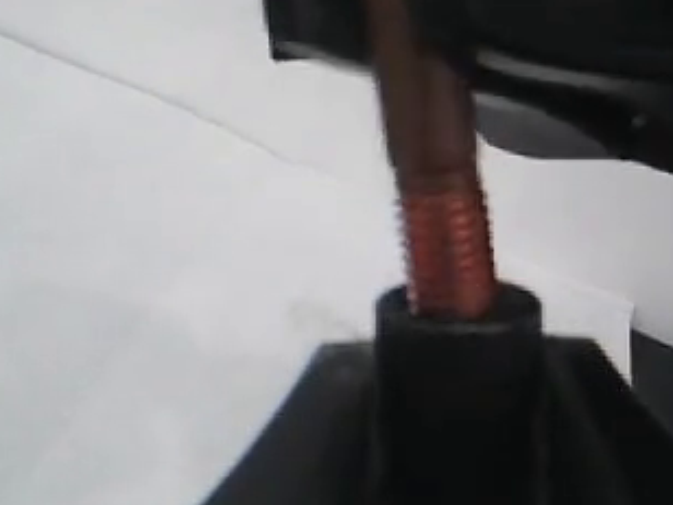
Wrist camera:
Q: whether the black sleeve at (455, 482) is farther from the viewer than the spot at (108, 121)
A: No
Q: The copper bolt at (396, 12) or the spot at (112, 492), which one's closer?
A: The copper bolt at (396, 12)
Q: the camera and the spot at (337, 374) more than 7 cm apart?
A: Yes
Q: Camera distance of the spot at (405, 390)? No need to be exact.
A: 11 cm
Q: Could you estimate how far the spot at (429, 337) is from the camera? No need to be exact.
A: 10 cm
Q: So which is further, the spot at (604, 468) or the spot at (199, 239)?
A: The spot at (199, 239)
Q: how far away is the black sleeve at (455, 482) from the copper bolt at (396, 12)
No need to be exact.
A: 5 cm
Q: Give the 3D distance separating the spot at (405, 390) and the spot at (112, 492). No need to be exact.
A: 43 cm
